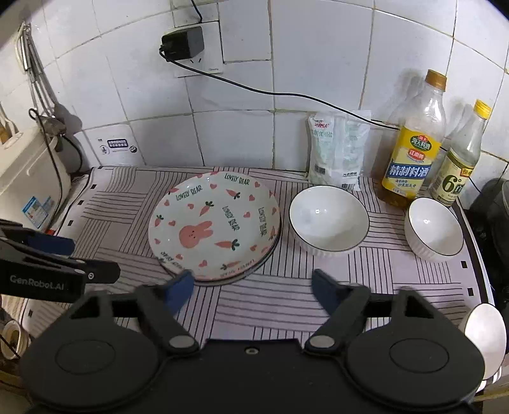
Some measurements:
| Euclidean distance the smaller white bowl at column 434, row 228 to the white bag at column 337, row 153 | 22.3 cm |
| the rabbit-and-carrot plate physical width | 19.4 cm |
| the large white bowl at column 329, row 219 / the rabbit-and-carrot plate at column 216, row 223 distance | 17.6 cm |
